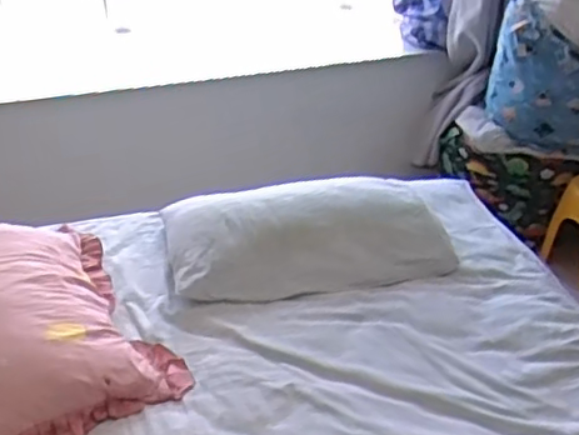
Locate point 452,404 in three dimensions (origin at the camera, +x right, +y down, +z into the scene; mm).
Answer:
(300, 347, 1412)

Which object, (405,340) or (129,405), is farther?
(405,340)

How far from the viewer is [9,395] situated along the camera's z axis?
1.313 meters

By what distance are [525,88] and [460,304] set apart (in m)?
1.341

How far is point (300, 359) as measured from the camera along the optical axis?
1.523m

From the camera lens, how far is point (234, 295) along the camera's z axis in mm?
1680

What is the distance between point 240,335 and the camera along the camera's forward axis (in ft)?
5.195

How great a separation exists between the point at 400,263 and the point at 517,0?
1.351 m

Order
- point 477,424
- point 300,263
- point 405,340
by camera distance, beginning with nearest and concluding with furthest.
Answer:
1. point 477,424
2. point 405,340
3. point 300,263

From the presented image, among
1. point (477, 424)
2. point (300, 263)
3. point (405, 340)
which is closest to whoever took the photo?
point (477, 424)

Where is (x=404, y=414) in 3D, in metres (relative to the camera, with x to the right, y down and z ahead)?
(0.209, 0.359, 1.383)

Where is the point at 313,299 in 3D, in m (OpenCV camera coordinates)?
(0.053, 0.183, 1.686)

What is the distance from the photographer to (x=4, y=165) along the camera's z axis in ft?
9.163

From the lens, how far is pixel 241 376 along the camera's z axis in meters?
1.469

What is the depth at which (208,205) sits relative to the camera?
1.928m

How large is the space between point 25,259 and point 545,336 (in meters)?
1.110

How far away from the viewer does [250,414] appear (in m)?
1.375

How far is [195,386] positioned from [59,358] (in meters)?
0.265

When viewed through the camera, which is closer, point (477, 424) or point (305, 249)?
point (477, 424)

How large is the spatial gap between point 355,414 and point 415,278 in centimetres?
48.3

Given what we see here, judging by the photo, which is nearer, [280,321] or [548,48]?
[280,321]

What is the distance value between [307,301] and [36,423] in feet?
2.100

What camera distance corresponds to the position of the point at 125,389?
1388 millimetres
